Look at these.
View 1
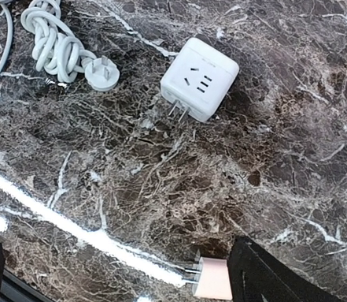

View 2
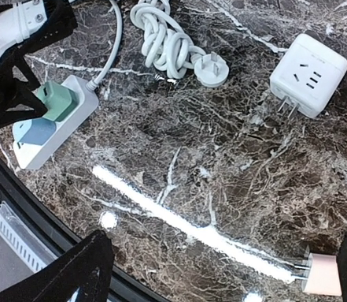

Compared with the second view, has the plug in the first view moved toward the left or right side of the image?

left

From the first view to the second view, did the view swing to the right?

no

